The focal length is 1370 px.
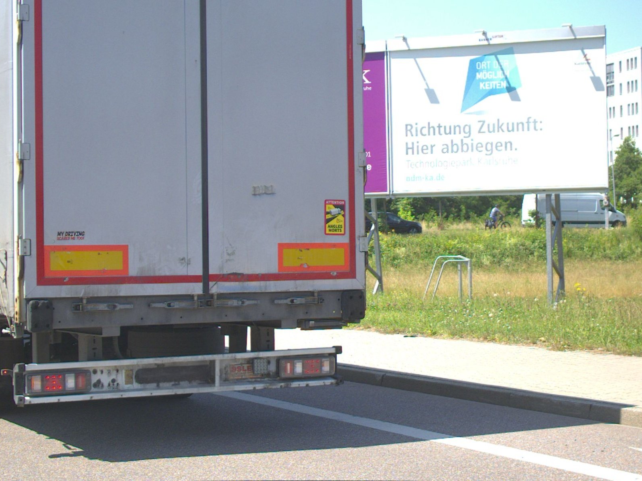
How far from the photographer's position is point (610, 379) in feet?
40.1

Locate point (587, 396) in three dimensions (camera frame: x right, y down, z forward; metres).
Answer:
(2.18, 1.27, 11.28)

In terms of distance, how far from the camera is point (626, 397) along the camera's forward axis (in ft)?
36.6

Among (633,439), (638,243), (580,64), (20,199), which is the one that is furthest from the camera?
(638,243)

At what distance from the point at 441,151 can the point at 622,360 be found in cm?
2198

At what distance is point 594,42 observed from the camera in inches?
1336

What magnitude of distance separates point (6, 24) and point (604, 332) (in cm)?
852

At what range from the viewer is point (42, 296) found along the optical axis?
26.8 ft

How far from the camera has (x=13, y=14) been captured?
28.7 ft

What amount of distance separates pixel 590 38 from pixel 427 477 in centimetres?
2670

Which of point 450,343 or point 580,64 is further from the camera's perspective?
point 580,64

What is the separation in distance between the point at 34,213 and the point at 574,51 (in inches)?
1074

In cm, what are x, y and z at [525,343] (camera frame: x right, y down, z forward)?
(229, 115, 1542)

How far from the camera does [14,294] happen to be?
8.78 meters

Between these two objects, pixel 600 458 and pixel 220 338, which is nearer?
pixel 600 458

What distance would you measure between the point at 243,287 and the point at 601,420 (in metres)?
3.32

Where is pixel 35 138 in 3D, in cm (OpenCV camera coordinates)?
(-173, -61, 827)

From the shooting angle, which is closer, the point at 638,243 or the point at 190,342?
the point at 190,342

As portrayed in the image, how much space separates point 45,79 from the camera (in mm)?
8280

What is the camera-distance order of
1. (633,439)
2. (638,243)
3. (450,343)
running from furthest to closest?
(638,243) → (450,343) → (633,439)

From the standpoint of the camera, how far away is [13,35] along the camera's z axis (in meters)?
8.84

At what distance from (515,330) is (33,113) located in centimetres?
876

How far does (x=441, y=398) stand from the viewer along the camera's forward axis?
1231 cm
